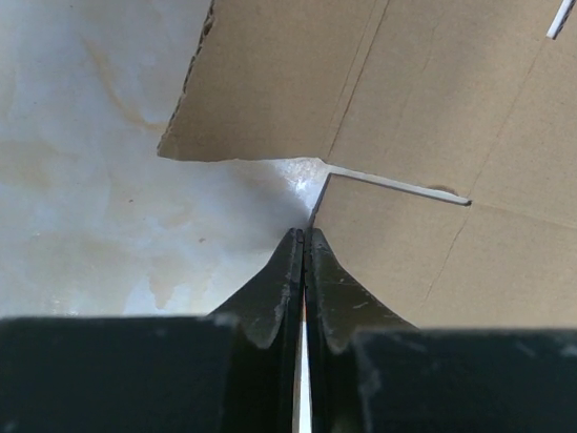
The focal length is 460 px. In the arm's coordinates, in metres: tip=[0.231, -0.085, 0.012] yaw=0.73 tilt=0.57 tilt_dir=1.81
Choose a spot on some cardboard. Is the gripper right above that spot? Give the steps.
Cardboard: pixel (380, 65)
Spot straight below the gripper: (301, 236)
Offset right in the picture ≈ 0.024 m
Offset up in the picture ≈ 0.055 m
Picture right, in the arm's axes = (cos(yaw), sin(yaw)) = (cos(0.73), sin(0.73)) = (0.745, 0.667)
Picture up, in the arm's axes = (-sin(yaw), cos(yaw)) = (-0.667, 0.745)
Move = offset right × picture right + offset up × picture up = 0.024 × (0.745, 0.667) + 0.055 × (-0.667, 0.745) = (-0.019, 0.057) m
Target = tip + move = (0.231, -0.085) + (-0.019, 0.057) = (0.212, -0.028) m
Length of the move = √((-0.019)² + 0.057²) = 0.060 m
Lined up (within 0.02 m)? 0.060 ≥ 0.02, so no
